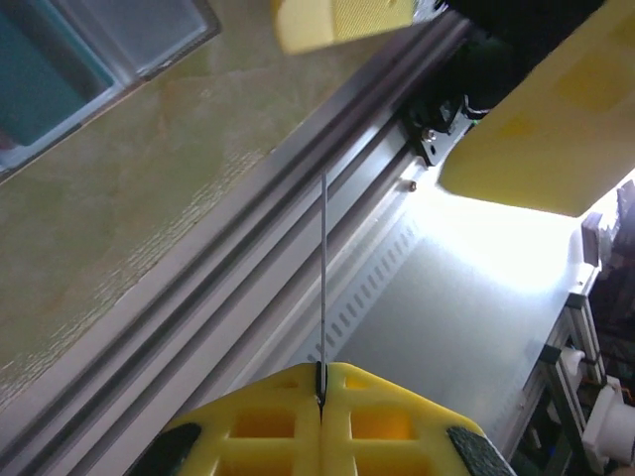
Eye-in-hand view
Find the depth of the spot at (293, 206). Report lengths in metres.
The spot at (293, 206) sits about 0.292 m away.
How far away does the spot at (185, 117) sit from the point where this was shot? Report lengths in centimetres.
Approximately 23.3 cm.
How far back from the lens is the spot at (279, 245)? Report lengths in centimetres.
Looks like 29.1 cm.
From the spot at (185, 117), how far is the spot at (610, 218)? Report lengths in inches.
About 33.1 in.
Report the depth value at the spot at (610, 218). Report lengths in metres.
Approximately 0.759 m.
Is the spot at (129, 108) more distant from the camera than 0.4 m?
no
